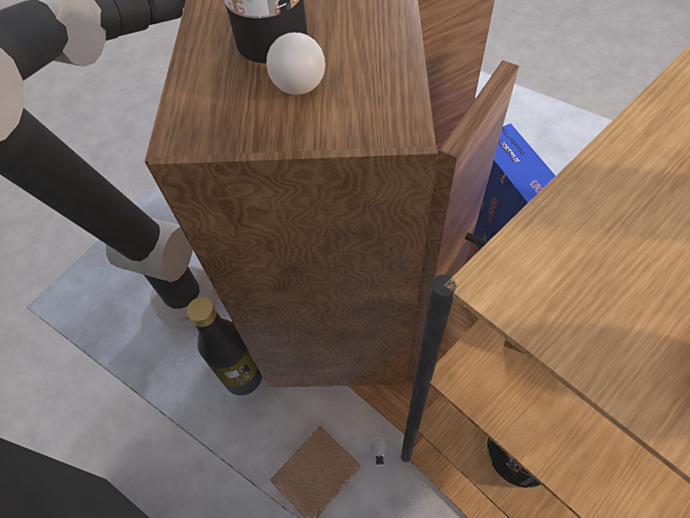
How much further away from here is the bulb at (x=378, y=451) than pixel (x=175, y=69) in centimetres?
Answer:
By about 29.5 centimetres.
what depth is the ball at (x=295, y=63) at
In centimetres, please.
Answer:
About 36.9 centimetres.
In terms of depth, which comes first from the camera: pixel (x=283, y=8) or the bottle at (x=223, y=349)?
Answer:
That's pixel (x=283, y=8).
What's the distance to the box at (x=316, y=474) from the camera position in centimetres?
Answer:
I'd estimate 70.7 centimetres.
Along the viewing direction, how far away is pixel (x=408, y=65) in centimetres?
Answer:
Somewhere near 41.5 centimetres.
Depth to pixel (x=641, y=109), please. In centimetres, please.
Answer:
It's roughly 37.9 centimetres from the lens.
